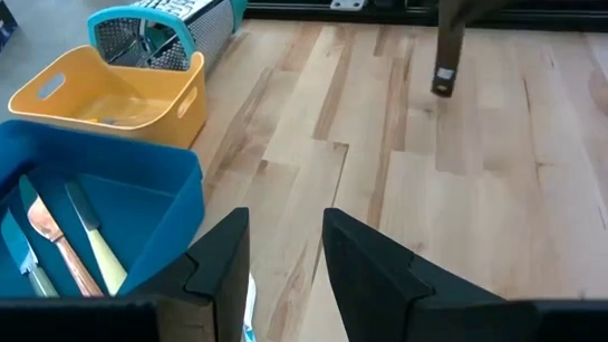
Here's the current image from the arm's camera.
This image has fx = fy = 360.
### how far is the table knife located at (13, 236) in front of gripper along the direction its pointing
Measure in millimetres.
215 mm

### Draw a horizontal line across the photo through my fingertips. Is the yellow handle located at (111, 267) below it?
yes

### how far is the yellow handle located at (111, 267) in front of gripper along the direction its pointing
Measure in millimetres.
164 mm

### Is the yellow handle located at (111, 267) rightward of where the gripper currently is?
no

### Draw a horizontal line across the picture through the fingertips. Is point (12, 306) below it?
yes

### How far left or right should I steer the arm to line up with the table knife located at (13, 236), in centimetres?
left 25.2 cm

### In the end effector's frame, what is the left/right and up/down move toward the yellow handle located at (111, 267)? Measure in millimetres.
left 135 mm, down 139 mm

